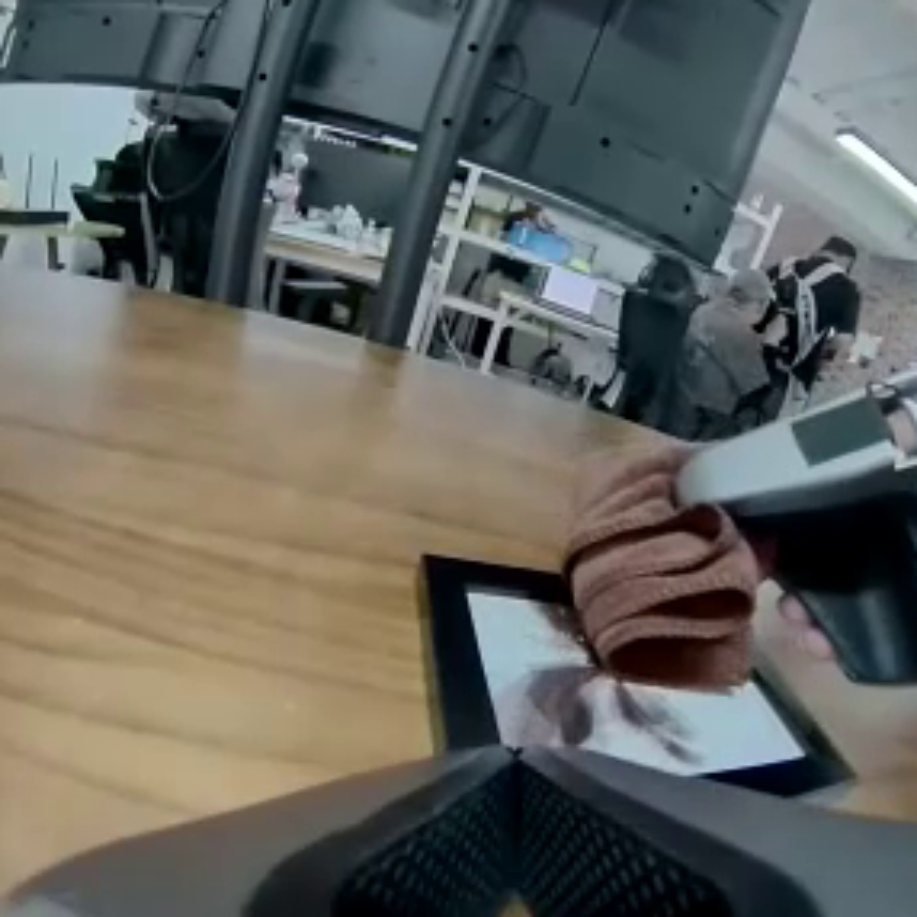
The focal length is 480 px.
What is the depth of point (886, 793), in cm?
14.9
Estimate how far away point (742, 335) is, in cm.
160.4
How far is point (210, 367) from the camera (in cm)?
32.0
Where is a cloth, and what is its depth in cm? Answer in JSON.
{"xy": [665, 581], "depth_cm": 15.3}
